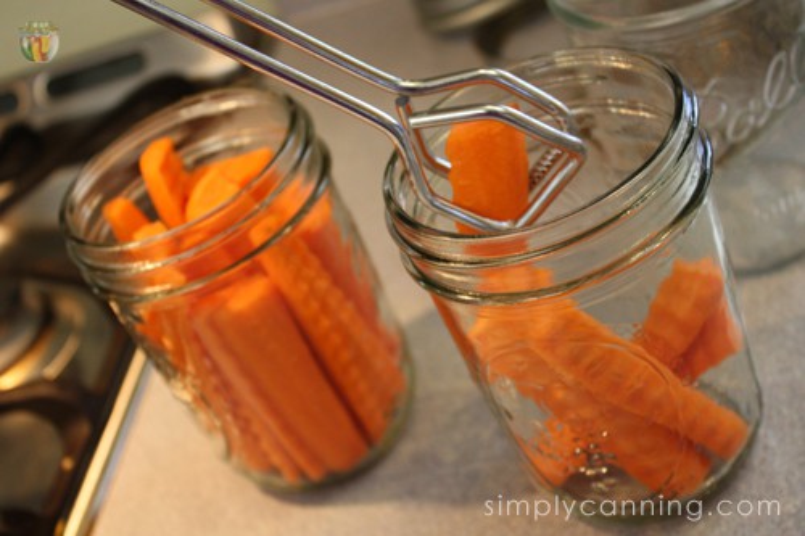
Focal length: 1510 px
**Question:** Looking at this picture, how long is the glass canning jar seen at (601, 296) in millimeters? Just the number.
**Answer:** 122

**Question:** Quick check: the glass canning jar seen at (601, 296) wider than 30 millimetres?
**Answer:** Yep

**Question:** Exceeds 80 millimetres in width: the tong jaw seen at (546, 137)?
**Answer:** Nope

**Question:** How far does the camera sit from the tong jaw seen at (546, 137) in millimeters? Just the number.
**Answer:** 378

